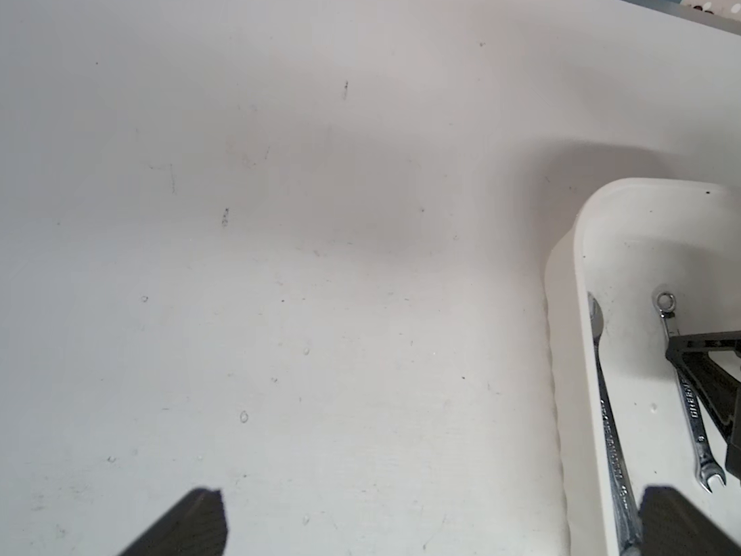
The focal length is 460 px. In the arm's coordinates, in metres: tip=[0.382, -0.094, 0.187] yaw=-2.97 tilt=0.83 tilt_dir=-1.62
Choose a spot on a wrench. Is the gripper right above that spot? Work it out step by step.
Wrench: at (710, 471)
Spot straight below the gripper: (364, 451)
Gap right in the image ~ 0.223 m
Gap up in the image ~ -0.015 m
Image right, in the arm's axes = (cos(yaw), sin(yaw)) = (cos(-2.97), sin(-2.97)) = (-0.985, -0.171)
Image up, in the arm's axes = (-sin(yaw), cos(yaw)) = (0.171, -0.985)
Move = gap right * image right + gap up * image up = 0.223 * (-0.985, -0.171) + (-0.015) * (0.171, -0.985) = (-0.222, -0.023) m
New position = tip + move = (0.382, -0.094) + (-0.222, -0.023) = (0.160, -0.117) m
Length of the move = sqrt((-0.222)**2 + (-0.023)**2) = 0.223 m
Lined up (within 0.02 m)? 0.223 >= 0.02, so no
